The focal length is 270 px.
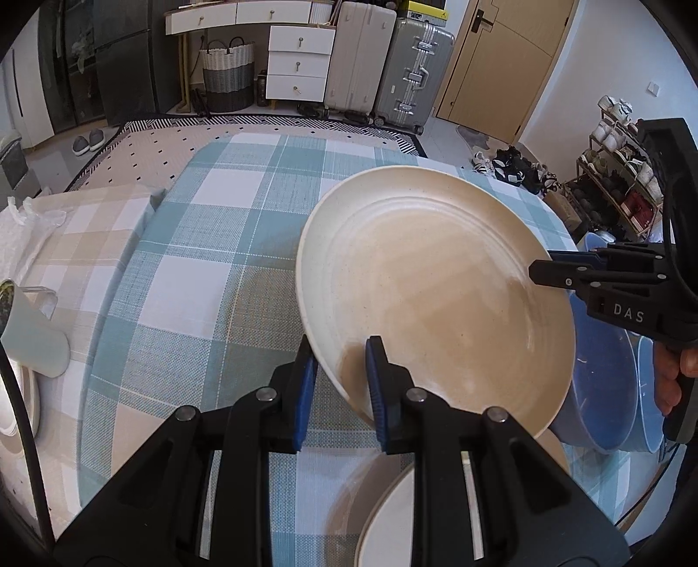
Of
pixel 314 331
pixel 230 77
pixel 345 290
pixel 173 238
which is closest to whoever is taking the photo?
pixel 314 331

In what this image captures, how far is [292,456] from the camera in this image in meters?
0.177

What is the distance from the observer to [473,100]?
2.016m

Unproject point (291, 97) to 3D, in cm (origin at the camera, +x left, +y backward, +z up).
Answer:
(36.0, -161.8, 125.6)

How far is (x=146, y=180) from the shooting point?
3.518 feet

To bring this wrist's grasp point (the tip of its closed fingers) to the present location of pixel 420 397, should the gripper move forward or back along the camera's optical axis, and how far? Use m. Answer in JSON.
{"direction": "back", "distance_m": 0.054}

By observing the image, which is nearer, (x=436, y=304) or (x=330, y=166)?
(x=436, y=304)

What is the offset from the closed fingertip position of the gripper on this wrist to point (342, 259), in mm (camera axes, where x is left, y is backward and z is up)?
(-1, -37, 42)

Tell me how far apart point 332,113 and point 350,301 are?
1.990 meters

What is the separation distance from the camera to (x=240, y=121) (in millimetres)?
1545

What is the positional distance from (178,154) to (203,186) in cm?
129.5

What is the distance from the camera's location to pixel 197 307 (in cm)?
23.7

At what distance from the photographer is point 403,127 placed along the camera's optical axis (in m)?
1.804

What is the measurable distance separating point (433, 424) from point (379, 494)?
0.581ft

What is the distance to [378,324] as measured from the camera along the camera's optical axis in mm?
161

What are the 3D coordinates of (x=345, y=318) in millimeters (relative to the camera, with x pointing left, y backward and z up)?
(-3, -151, -27)

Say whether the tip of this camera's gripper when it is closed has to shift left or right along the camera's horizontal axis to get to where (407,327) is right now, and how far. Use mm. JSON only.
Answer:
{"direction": "right", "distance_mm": 44}

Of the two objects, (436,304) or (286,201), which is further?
(286,201)

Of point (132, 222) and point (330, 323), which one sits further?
point (132, 222)

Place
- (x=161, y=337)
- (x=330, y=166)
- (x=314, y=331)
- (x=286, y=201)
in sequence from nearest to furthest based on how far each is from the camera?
(x=314, y=331), (x=161, y=337), (x=286, y=201), (x=330, y=166)

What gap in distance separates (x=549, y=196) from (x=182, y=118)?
109.21 inches

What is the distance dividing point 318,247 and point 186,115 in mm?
2177

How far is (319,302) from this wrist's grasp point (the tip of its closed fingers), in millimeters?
25

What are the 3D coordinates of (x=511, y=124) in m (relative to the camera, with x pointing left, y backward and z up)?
(-1.865, -2.154, 1.603)

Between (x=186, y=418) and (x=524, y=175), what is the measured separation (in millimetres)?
2399

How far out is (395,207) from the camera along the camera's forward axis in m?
0.199

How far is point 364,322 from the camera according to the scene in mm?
157
